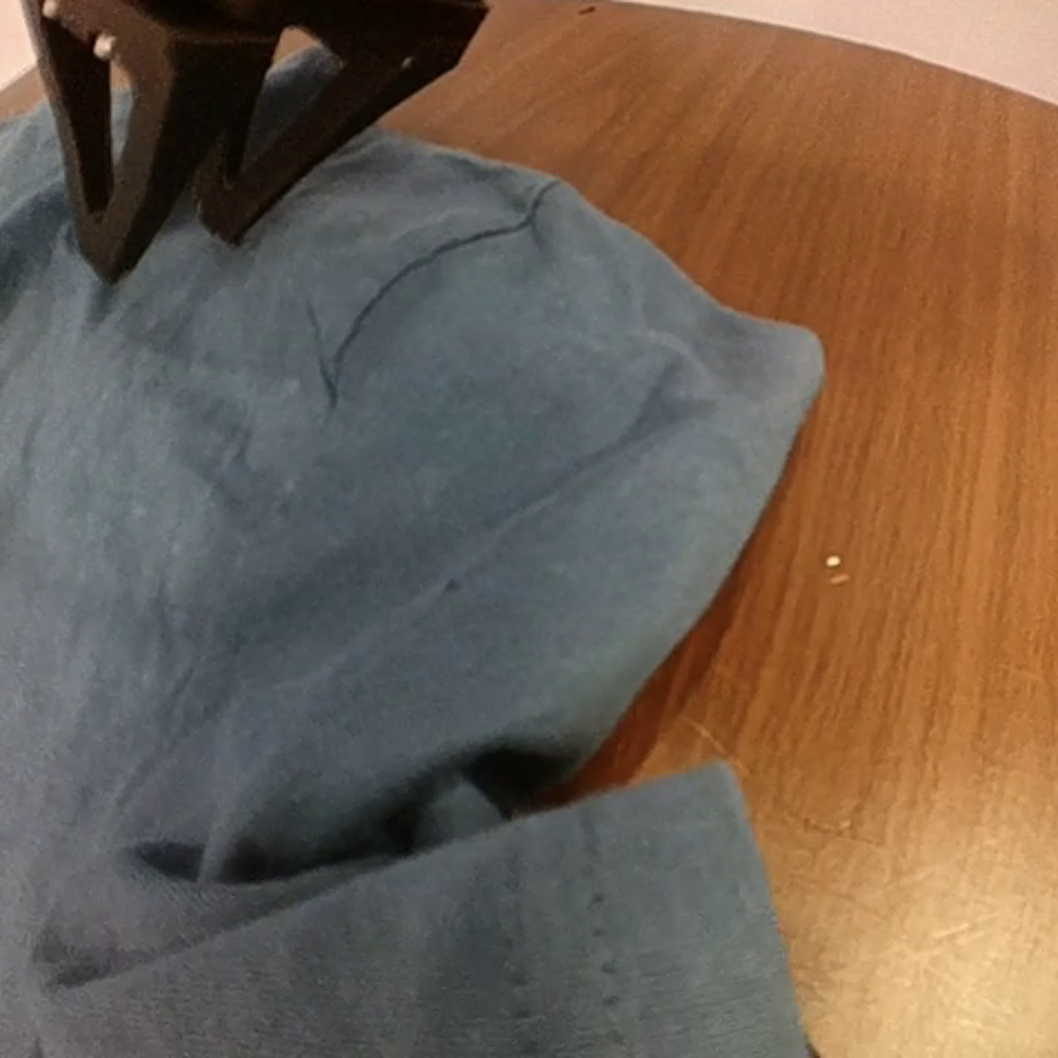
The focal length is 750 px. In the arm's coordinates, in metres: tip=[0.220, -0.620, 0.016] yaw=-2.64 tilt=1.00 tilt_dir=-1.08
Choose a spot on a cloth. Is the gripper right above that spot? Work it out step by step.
Cloth: pixel (301, 541)
Where the gripper would land: (626, 935)
Error right in the image ≈ -0.059 m
Error up in the image ≈ 0.063 m
Image right, in the arm's axes = (cos(yaw), sin(yaw)) = (cos(-2.64), sin(-2.64)) = (-0.877, -0.481)
Image up, in the arm's axes = (-sin(yaw), cos(yaw)) = (0.481, -0.877)
Move = error right * image right + error up * image up = -0.059 * (-0.877, -0.481) + 0.063 * (0.481, -0.877) = (0.082, -0.027) m
Target = tip + move = (0.220, -0.620) + (0.082, -0.027) = (0.302, -0.647) m
Distance to move = sqrt(0.082^2 + (-0.027)^2) = 0.086 m
Lined up (within 0.02 m)? 0.086 >= 0.02, so no
